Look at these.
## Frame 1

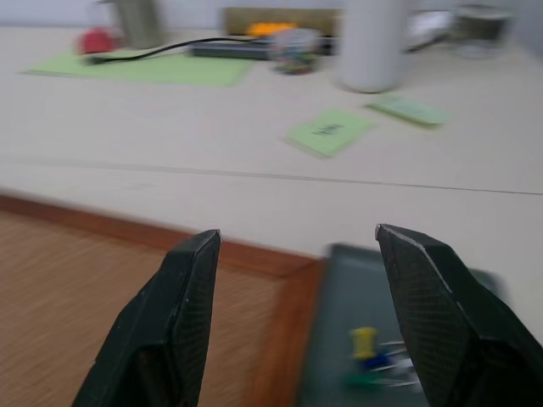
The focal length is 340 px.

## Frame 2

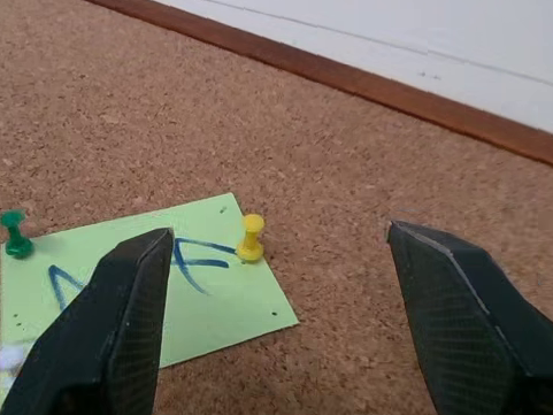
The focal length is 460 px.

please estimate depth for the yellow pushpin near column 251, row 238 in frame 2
13.4 cm
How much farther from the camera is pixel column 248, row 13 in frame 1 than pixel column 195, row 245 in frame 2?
36.8 cm
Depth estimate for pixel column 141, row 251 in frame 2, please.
8.6 cm
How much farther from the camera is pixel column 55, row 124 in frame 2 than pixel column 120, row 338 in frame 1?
11.2 cm
